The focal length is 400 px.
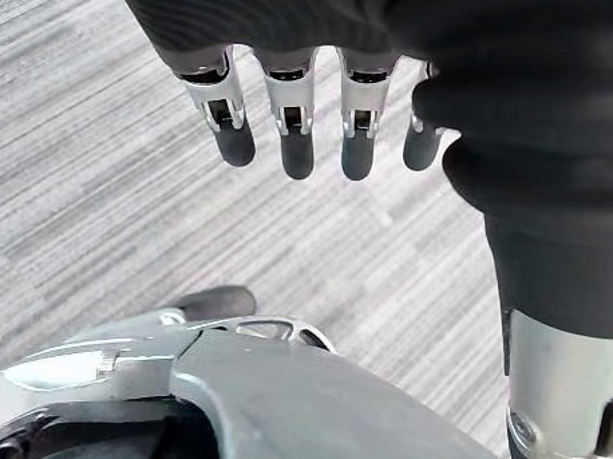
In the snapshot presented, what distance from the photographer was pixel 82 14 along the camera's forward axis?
0.606 m

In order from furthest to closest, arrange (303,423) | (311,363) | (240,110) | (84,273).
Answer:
1. (84,273)
2. (240,110)
3. (311,363)
4. (303,423)

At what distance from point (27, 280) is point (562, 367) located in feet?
2.053

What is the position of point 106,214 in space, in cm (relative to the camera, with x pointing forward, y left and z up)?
(57.1, 26.8, 1.7)

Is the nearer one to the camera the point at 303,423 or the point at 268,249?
the point at 303,423

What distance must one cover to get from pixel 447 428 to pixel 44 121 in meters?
0.649

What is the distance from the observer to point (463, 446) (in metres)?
0.067

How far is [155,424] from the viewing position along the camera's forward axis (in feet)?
0.216

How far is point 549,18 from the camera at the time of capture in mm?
46

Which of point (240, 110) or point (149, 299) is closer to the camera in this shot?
point (240, 110)

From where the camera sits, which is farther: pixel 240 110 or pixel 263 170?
pixel 263 170

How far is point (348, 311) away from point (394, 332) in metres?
0.082

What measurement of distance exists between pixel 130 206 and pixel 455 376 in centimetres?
54.5

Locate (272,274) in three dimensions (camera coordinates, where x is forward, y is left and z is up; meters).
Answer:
(0.573, 0.048, -0.066)

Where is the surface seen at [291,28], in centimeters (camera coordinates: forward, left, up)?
(8.5, 0.3, 3.9)

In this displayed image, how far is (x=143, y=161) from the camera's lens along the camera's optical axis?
0.591 m

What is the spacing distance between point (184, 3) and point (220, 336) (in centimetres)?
7.8

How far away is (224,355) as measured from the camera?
0.304 feet

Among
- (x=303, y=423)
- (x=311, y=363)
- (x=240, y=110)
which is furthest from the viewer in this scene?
(x=240, y=110)

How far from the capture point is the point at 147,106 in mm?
607

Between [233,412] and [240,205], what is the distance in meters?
0.536

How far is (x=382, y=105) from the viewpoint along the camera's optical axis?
172mm

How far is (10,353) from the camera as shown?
521 mm
